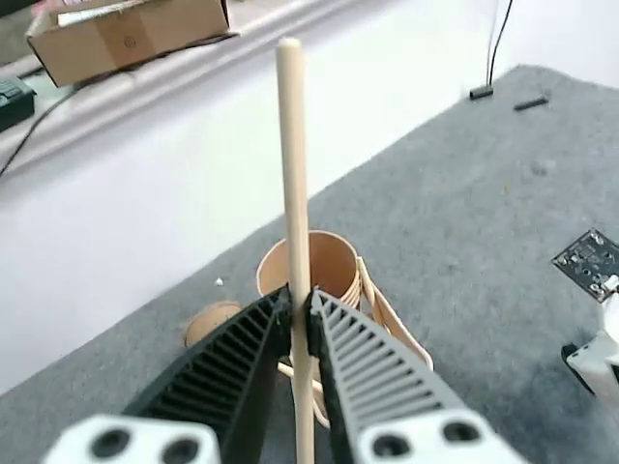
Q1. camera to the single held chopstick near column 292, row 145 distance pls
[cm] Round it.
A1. Approximately 12 cm.

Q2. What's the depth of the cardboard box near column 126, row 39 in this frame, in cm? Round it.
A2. Depth: 42 cm.

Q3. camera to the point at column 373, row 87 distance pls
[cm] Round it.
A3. Estimated at 63 cm.

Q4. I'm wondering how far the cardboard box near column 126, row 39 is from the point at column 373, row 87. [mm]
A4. Approximately 342 mm.

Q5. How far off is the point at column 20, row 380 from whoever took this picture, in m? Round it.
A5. Approximately 0.53 m.

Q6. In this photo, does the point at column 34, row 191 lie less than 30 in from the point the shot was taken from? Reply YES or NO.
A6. YES

